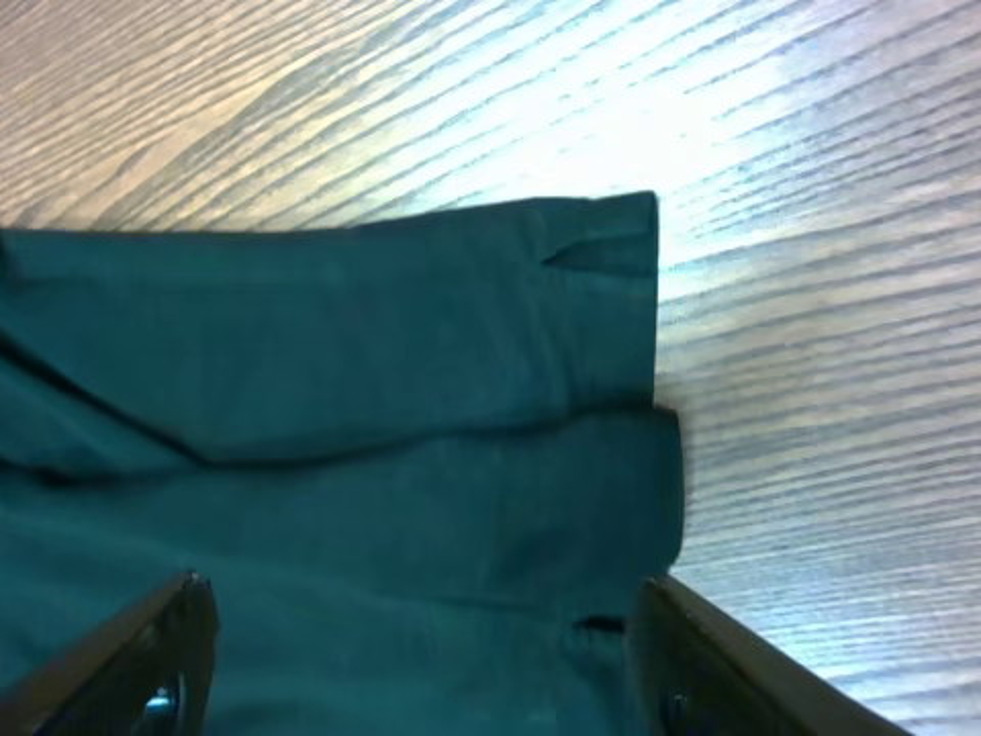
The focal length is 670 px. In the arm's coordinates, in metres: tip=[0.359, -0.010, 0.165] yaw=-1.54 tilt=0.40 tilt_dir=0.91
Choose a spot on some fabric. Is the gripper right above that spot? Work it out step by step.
Fabric: pixel (323, 416)
Going straight down, the gripper lands at: (561, 380)
Offset right in the picture: about -0.104 m
Offset up in the picture: about -0.024 m
Picture right, in the arm's axes = (cos(yaw), sin(yaw)) = (cos(-1.54), sin(-1.54)) = (0.031, -1.000)
Picture up, in the arm's axes = (-sin(yaw), cos(yaw)) = (1.000, 0.031)
Move = offset right * picture right + offset up * picture up = -0.104 * (0.031, -1.000) + (-0.024) * (1.000, 0.031) = (-0.027, 0.103) m
Target = tip + move = (0.359, -0.010) + (-0.027, 0.103) = (0.332, 0.093) m
Length of the move = sqrt((-0.027)^2 + 0.103^2) = 0.106 m
Lined up (within 0.02 m)? 0.106 >= 0.02, so no
